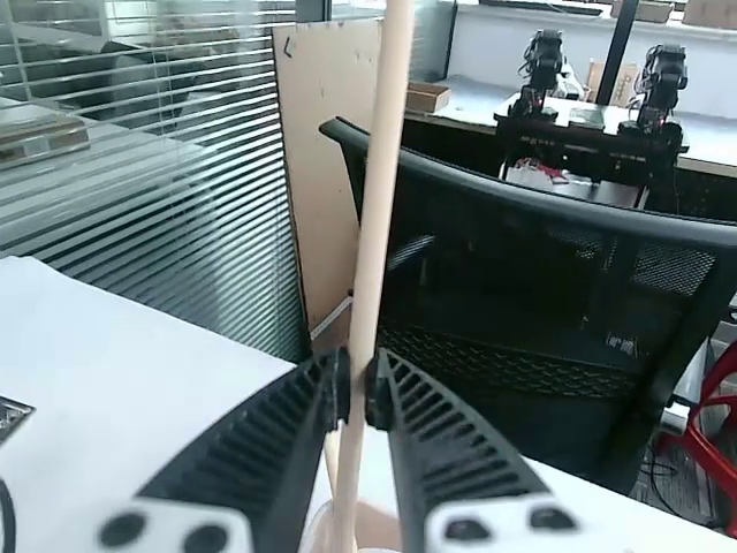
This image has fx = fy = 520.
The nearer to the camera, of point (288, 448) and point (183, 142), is point (288, 448).
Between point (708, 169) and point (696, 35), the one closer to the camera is point (708, 169).
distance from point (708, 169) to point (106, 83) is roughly 1315 mm
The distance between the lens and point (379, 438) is 464 mm.
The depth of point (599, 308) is 646 mm.
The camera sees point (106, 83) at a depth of 848 mm.
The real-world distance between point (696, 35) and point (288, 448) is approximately 1941 mm.
